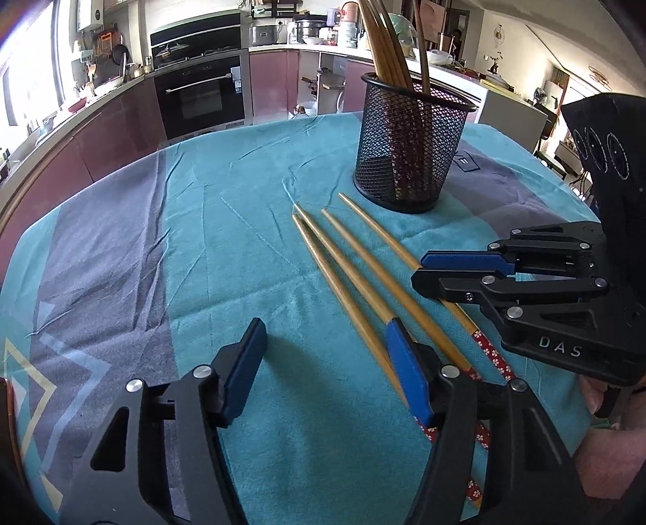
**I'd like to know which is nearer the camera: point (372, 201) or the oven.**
Looks like point (372, 201).

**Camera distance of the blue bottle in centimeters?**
I don't see any blue bottle in this image.

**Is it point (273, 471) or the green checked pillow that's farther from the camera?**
I don't see the green checked pillow anywhere in the frame.

